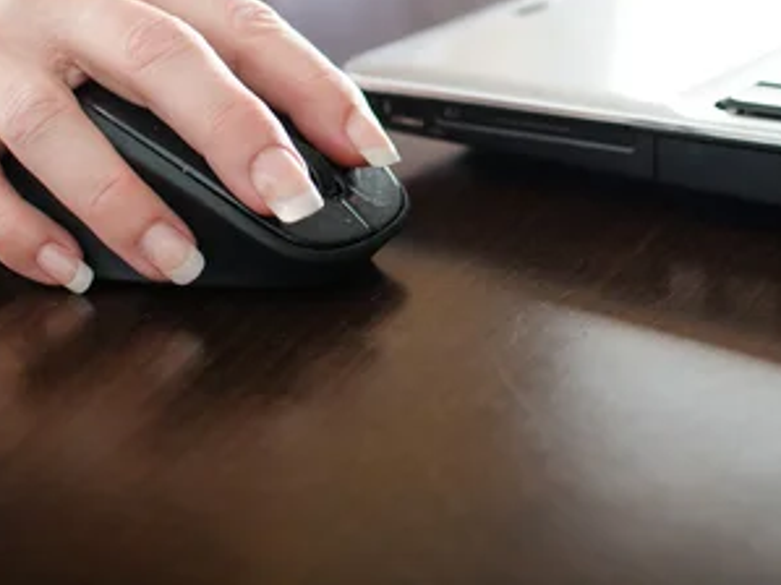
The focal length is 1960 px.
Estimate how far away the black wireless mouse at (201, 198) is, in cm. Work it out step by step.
Opposite edges: (0, 160), (399, 229)
Actual size ≈ 11.5 cm
Size in pixels = √((399 − 0)² + (229 − 160)²) = 405 px
Distance = focal length × actual size / size in pixels = 1960 × 11.5 / 405 = 55.7 cm
